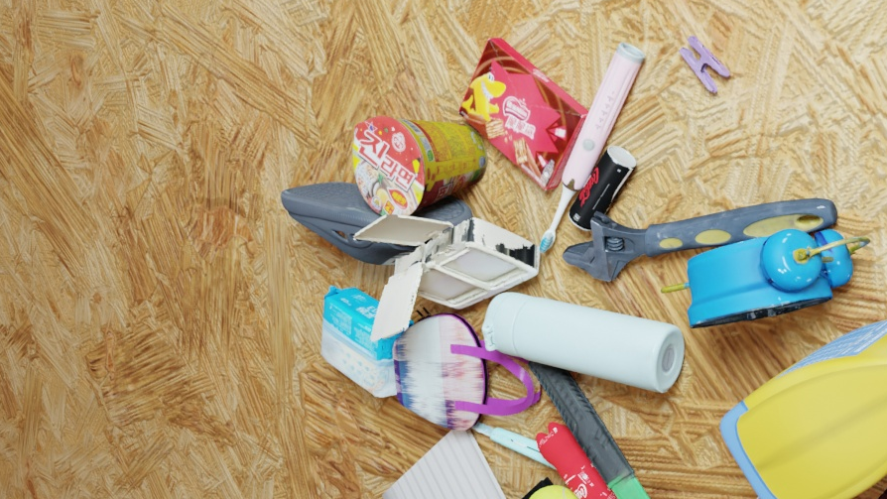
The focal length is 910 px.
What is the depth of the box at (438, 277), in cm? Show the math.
Opposite edges: (375, 315), (539, 251)
Real size across the view ~ 17.6 cm
Apparent size = sqrt((539 - 375)**2 + (315 - 251)**2) = 176 px
Distance = focal length * real size / apparent size = 910 * 17.6 / 176 = 91.0 cm
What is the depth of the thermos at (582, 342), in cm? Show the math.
Opposite edges: (483, 321), (683, 361)
Real size across the view ~ 20.1 cm
Apparent size = sqrt((683 - 483)**2 + (361 - 321)**2) = 204 px
Distance = focal length * real size / apparent size = 910 * 20.1 / 204 = 89.7 cm
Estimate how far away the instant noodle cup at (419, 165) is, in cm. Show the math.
Opposite edges: (352, 164), (486, 164)
Real size across the view ~ 13.6 cm
Apparent size = 486 - 352 = 134 px
Distance = focal length * real size / apparent size = 910 * 13.6 / 134 = 92.4 cm
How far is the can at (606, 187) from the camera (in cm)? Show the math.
Opposite edges: (627, 150), (576, 226)
Real size across the view ~ 8.6 cm
Apparent size = sqrt((627 - 576)**2 + (226 - 150)**2) = 92 px
Distance = focal length * real size / apparent size = 910 * 8.6 / 92 = 85.1 cm
